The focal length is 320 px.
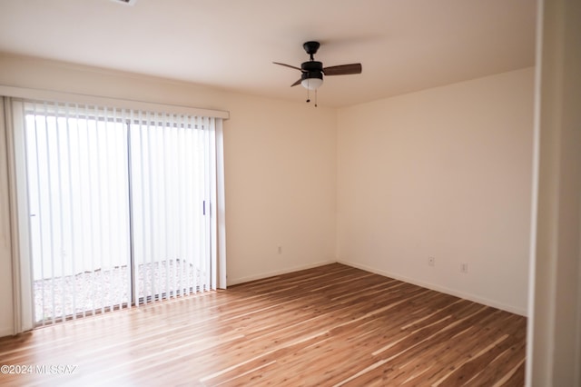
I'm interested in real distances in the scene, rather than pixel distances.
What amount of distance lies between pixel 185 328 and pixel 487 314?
315 cm

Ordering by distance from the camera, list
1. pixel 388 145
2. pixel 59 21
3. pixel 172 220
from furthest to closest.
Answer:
1. pixel 388 145
2. pixel 172 220
3. pixel 59 21

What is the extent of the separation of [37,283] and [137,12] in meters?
2.74

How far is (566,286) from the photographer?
0.55 metres

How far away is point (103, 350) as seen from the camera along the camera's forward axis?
2760 millimetres

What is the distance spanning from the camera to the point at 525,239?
341cm

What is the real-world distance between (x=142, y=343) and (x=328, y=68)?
2.88 m

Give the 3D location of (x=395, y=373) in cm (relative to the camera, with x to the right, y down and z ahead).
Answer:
(79, 135, 242)

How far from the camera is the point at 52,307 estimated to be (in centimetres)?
322

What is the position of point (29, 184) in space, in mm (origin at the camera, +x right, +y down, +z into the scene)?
(-2489, -82, 3078)

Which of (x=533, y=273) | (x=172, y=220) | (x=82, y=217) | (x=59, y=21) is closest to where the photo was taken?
(x=533, y=273)

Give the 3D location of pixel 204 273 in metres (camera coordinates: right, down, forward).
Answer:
(-1.12, 1.04, 4.20)

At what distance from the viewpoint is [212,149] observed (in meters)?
4.16

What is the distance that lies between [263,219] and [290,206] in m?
0.52

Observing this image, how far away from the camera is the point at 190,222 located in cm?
407

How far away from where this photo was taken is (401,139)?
4.54 meters

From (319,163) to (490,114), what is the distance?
2474 mm

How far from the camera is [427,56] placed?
9.94 ft

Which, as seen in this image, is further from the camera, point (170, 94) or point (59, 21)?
point (170, 94)

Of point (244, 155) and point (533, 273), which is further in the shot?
point (244, 155)

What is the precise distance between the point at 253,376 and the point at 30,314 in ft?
7.70

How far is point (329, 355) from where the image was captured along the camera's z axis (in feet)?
8.78

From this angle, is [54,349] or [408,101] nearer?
[54,349]
